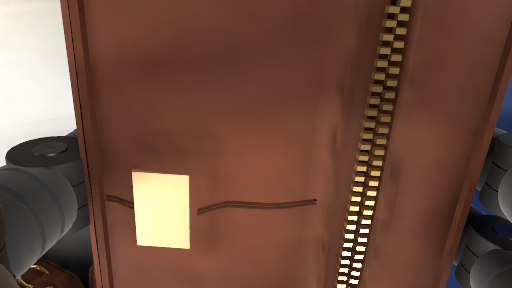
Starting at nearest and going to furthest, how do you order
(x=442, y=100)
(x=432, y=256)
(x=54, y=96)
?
(x=442, y=100), (x=432, y=256), (x=54, y=96)

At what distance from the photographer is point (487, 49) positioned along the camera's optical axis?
0.102m

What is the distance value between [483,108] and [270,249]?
7.6 centimetres

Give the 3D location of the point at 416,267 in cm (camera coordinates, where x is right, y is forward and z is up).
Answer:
(5.1, 12.9, -4.0)

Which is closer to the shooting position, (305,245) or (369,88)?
(369,88)

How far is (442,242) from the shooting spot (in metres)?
0.126

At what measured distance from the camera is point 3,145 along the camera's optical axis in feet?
1.423

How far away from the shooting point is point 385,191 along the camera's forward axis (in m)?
0.123

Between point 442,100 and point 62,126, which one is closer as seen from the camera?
point 442,100

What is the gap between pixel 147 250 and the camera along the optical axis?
12.9 cm

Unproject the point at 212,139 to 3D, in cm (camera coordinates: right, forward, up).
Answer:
(-1.3, 11.6, 0.1)

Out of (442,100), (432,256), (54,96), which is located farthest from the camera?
(54,96)

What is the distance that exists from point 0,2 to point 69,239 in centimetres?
26.4

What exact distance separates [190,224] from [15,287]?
52 mm

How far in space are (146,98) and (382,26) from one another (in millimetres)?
66

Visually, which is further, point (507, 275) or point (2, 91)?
point (2, 91)

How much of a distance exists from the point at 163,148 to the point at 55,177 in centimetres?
3.1

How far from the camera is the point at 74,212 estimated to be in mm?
118

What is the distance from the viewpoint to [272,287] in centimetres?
13.8

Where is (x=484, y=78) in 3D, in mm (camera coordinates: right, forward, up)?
(60, 105, 17)

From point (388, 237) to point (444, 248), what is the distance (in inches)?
0.68

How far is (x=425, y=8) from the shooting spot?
0.101 m

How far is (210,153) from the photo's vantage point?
116 mm
